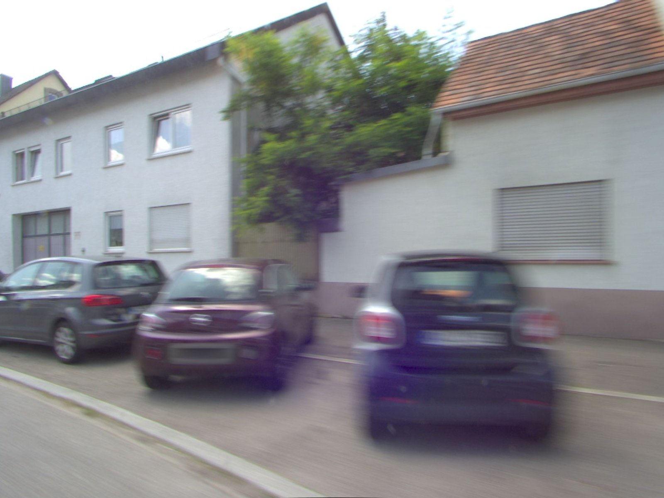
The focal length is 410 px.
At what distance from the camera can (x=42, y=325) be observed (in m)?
6.24

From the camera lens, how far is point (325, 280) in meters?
9.88

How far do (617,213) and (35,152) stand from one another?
20440 millimetres

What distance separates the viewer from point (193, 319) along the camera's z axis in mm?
4352

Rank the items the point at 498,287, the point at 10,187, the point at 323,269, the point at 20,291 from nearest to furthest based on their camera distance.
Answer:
the point at 498,287 < the point at 20,291 < the point at 323,269 < the point at 10,187

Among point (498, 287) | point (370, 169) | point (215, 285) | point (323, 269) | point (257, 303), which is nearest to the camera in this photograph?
point (498, 287)

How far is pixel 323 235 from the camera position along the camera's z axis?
9.94 m

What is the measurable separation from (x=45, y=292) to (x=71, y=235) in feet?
37.0

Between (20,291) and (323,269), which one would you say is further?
(323,269)

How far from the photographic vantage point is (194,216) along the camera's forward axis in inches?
483

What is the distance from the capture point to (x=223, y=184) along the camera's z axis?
1175cm

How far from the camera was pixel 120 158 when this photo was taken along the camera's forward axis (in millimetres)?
14257

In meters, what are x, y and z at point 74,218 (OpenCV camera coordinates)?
(-9.64, -1.12, 15.32)

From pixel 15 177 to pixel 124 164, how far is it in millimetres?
7585

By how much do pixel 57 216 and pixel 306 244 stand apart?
484 inches

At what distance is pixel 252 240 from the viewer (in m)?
11.4

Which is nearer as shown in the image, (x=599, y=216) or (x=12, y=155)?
(x=599, y=216)

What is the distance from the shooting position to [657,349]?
6.25 meters

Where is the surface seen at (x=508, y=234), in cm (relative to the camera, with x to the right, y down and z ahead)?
(341, -28, 789)

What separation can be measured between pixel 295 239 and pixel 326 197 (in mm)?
1805

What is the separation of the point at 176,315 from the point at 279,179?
17.1ft

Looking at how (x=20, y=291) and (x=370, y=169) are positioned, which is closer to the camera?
(x=20, y=291)

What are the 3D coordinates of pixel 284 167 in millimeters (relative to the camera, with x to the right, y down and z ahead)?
(-1089, -1804, 9474)
